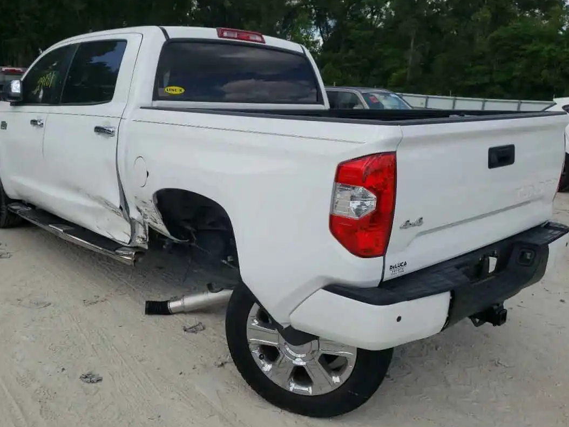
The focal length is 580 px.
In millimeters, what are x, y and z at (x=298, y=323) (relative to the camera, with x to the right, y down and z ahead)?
(62, 498, 2642)

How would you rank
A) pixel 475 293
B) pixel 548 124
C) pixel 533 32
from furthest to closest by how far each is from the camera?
pixel 533 32, pixel 548 124, pixel 475 293

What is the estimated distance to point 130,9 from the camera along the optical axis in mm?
41193

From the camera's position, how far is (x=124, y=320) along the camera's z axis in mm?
3947

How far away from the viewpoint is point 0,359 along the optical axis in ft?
11.0

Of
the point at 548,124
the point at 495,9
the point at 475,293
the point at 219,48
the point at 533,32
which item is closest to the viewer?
the point at 475,293

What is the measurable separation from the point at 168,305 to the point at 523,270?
2.30 meters

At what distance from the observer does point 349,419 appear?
117 inches

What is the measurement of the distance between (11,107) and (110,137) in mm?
2121

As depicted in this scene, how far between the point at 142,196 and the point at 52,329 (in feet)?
3.63

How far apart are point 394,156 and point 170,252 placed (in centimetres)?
216

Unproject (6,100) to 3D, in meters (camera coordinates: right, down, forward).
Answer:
(-2.51, -1.03, 5.20)

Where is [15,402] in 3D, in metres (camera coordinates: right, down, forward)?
(-1.38, 0.97, 2.94)

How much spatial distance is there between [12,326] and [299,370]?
199 centimetres

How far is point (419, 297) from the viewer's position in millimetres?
2470

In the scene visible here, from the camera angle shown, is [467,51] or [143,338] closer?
[143,338]

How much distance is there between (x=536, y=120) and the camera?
321cm

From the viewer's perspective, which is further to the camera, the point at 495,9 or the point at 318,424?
the point at 495,9

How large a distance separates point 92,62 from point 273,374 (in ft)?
8.97

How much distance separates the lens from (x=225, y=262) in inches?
138

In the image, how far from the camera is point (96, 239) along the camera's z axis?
14.0 ft

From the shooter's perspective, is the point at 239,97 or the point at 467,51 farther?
the point at 467,51

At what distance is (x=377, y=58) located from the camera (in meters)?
51.1
